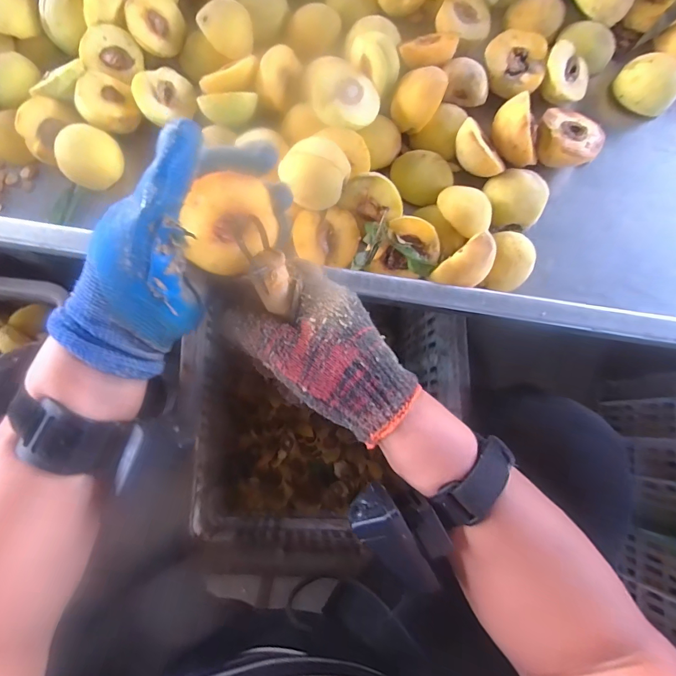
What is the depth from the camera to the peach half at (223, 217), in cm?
26.6
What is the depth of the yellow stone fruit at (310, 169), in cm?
35.6
